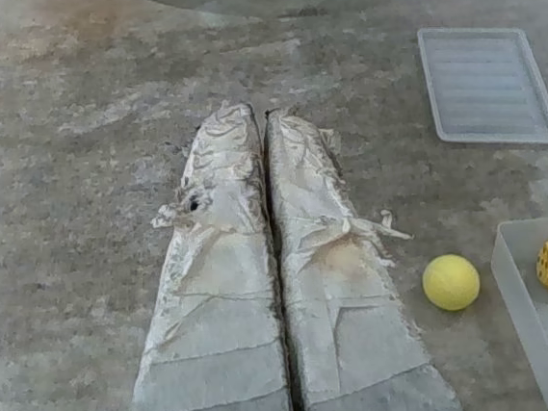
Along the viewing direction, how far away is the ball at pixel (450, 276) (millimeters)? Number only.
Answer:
743
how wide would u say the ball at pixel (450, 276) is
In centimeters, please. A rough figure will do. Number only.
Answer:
6
